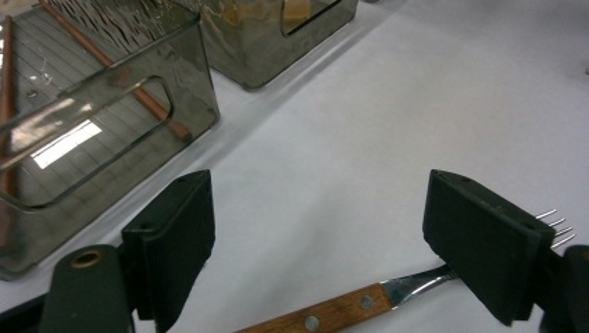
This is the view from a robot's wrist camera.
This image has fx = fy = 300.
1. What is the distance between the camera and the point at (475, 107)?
22.9 cm
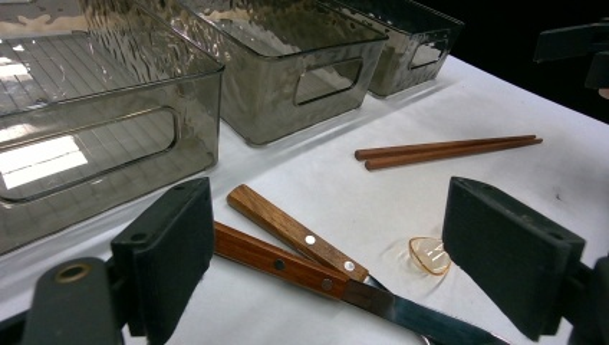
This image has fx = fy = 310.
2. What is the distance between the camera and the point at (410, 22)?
43.9 cm
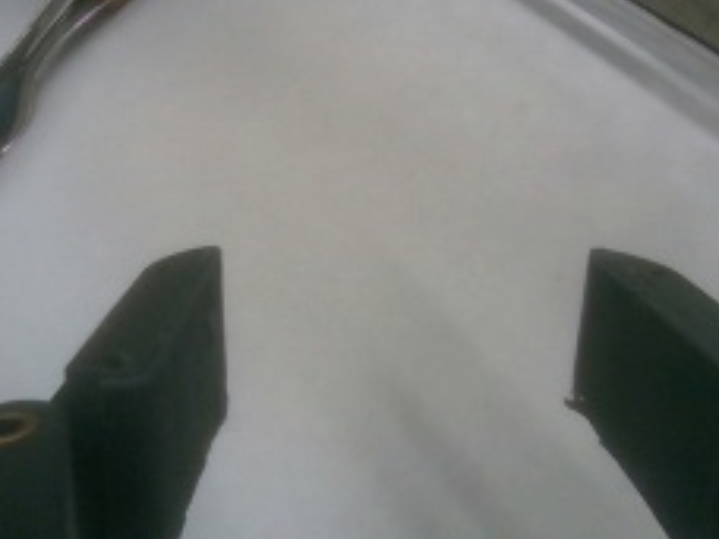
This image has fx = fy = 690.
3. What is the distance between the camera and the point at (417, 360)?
17.0 cm
